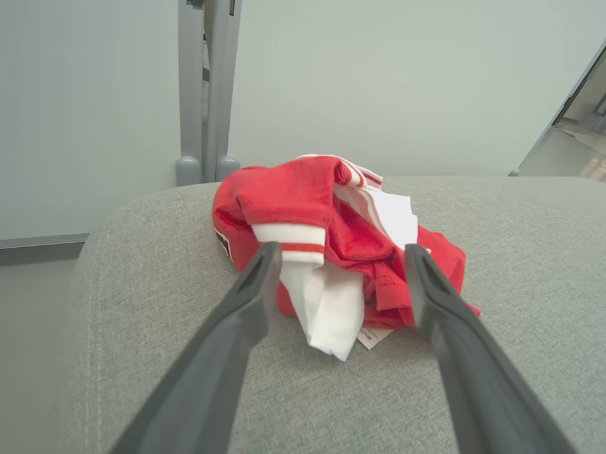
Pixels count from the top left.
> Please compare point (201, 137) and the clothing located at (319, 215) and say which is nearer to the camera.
Should be the clothing located at (319, 215).
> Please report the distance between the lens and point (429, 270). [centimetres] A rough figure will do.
Approximately 9 centimetres.
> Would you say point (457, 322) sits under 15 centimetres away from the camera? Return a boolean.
true
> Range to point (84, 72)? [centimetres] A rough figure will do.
The depth is 46 centimetres.
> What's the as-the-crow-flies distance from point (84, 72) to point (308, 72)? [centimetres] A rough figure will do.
Somewhere around 34 centimetres.
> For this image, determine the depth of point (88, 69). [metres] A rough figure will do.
It's roughly 0.46 metres from the lens.
